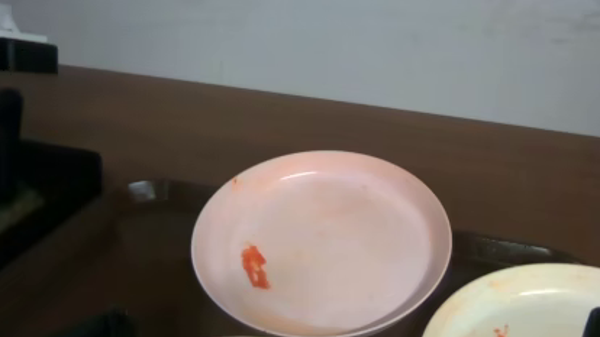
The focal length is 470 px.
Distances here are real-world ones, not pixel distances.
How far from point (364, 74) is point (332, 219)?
11.21 inches

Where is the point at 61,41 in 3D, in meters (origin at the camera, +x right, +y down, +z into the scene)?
(-0.355, -0.192, 0.745)

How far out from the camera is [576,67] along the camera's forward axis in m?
0.519

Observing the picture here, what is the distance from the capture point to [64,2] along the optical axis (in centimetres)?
70.9

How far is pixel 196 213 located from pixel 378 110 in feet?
0.977

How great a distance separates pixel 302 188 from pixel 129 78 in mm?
410

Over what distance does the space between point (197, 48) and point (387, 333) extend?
506mm

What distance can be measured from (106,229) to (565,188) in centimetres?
42.8

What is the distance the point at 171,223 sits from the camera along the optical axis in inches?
15.99

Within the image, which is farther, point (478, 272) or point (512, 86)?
point (512, 86)

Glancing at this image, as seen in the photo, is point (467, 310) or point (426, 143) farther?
point (426, 143)

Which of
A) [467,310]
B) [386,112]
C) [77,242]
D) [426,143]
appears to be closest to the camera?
[467,310]

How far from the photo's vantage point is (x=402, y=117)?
0.595 meters

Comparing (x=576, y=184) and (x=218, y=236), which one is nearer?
(x=218, y=236)

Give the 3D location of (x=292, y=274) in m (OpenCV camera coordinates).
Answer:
(-0.005, 0.077, 0.348)

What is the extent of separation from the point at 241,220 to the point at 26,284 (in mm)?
151

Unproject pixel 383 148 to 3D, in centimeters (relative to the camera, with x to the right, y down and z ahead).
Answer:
(9.5, -2.3, 52.5)

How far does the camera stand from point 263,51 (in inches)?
25.41

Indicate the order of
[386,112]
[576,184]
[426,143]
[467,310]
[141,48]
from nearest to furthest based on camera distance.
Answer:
[467,310] < [576,184] < [426,143] < [386,112] < [141,48]

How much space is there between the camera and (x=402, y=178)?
393 millimetres

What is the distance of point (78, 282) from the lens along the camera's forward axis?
34.9cm

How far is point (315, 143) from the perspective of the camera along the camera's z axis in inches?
20.94

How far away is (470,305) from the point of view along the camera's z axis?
0.290 m
